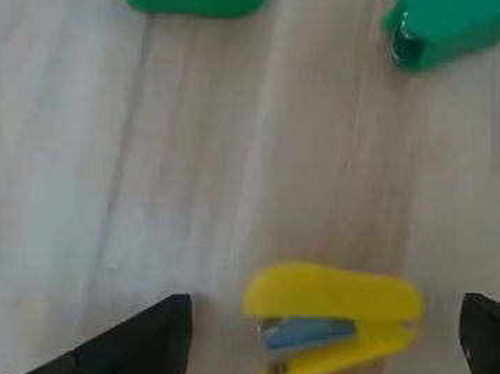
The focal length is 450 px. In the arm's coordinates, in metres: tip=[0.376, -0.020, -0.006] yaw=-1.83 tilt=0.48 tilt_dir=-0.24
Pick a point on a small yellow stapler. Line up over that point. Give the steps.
Small yellow stapler: pixel (330, 325)
Going straight down, the gripper lands at: (329, 313)
Gap right in the picture ≈ -0.001 m
Gap up in the picture ≈ -0.001 m
Picture right, in the arm's axes = (cos(yaw), sin(yaw)) = (cos(-1.83), sin(-1.83)) = (-0.256, -0.967)
Picture up, in the arm's axes = (-sin(yaw), cos(yaw)) = (0.967, -0.256)
Move = gap right × picture right + gap up × picture up = -0.001 × (-0.256, -0.967) + (-0.001) × (0.967, -0.256) = (-0.001, 0.001) m
Target = tip + move = (0.376, -0.020) + (-0.001, 0.001) = (0.375, -0.019) m
Length of the move = √((-0.001)² + 0.001²) = 0.001 m
Already lined up (within 0.02 m)? 0.001 < 0.02, so yes
